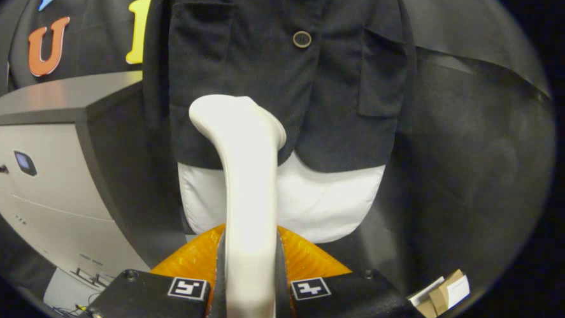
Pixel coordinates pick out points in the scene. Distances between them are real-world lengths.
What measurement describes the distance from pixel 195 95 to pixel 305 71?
0.139m

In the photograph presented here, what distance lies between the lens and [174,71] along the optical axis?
8.05 inches

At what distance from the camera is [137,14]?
15.12 inches

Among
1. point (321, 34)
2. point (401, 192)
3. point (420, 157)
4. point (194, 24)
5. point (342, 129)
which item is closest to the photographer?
point (194, 24)

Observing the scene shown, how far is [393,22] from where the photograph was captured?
203 millimetres

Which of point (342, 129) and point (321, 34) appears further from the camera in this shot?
point (342, 129)

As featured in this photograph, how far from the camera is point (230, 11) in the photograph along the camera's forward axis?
177 millimetres

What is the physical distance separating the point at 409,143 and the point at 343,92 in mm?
485

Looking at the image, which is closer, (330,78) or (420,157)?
(330,78)

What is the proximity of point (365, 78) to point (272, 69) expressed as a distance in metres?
0.127

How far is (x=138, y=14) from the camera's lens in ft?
1.268

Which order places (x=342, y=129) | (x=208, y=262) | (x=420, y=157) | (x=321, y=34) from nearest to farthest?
(x=208, y=262), (x=321, y=34), (x=342, y=129), (x=420, y=157)

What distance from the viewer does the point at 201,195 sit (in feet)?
0.959

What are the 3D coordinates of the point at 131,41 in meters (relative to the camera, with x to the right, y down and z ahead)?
(-0.513, -0.469, 0.446)

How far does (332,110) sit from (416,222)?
62.0 centimetres

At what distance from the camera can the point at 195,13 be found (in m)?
0.168

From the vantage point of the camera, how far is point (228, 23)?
18.7 centimetres

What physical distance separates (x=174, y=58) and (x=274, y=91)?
13.7 centimetres

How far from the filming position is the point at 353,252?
84.2 cm

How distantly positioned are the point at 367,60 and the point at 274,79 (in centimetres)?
13.6

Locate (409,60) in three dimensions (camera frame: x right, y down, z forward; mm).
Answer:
(220, -178, 252)

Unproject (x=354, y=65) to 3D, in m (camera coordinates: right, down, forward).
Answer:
(0.099, -0.137, 0.231)

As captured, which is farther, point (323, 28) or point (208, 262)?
point (323, 28)
